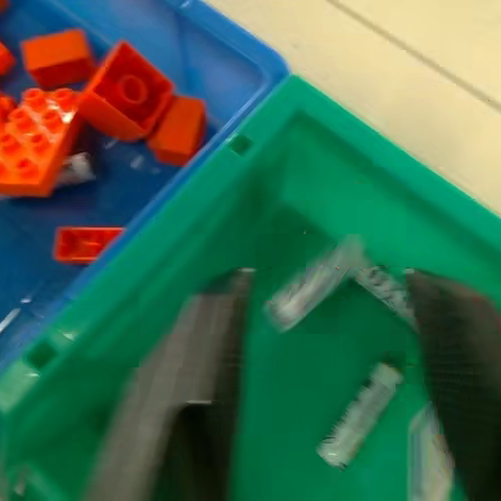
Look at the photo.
Which would a vertical shutter slit moving right-to-left across the frame expose last, the battery at (340, 446) or the small orange toy brick at (57, 57)?
[A] the small orange toy brick
[B] the battery
A
In image coordinates where x increases rightward, what sign, positive or negative, does the horizontal displacement from the small orange toy brick at (57, 57) to the battery at (340, 446) have?
[A] positive
[B] negative
A
Picture a shutter sliding down over the image from the top. Which gets covered first: the battery at (340, 446) or the small orange toy brick at (57, 57)?
[A] the small orange toy brick
[B] the battery
A
